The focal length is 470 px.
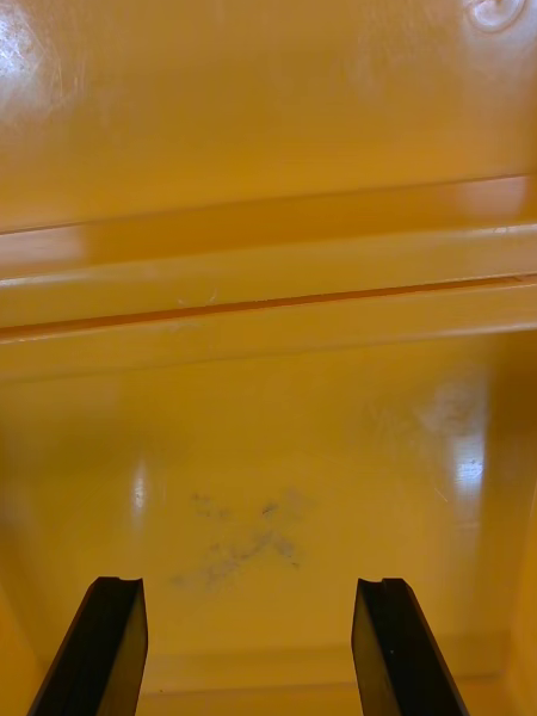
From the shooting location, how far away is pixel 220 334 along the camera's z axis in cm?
13.3

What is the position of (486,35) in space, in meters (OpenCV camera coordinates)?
(0.073, -0.108, 0.160)

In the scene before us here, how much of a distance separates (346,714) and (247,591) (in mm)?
117

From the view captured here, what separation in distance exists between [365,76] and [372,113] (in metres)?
0.012

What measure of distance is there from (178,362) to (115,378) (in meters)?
0.086

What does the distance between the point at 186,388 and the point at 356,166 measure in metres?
0.116

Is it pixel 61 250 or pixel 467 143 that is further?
pixel 467 143

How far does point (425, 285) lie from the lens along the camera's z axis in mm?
130

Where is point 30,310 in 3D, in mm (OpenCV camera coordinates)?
(-67, -13, 130)

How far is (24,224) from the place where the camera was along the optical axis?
0.590 ft

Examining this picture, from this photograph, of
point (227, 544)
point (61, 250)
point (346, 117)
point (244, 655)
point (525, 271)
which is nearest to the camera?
point (525, 271)

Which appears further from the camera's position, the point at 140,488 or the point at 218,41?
the point at 140,488

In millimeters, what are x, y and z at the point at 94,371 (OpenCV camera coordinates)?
(-51, 4, 137)

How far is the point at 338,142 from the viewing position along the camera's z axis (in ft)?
0.564

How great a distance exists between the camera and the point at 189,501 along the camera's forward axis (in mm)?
241

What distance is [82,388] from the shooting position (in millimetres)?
212

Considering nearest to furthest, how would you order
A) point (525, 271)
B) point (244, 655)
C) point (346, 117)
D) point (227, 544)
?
point (525, 271) < point (346, 117) < point (227, 544) < point (244, 655)

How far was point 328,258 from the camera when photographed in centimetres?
12.6

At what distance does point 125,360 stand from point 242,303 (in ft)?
0.125

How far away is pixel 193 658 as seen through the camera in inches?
11.58

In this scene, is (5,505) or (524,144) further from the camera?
(5,505)

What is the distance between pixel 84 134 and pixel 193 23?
0.174 ft

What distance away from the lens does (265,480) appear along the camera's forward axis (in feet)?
0.774
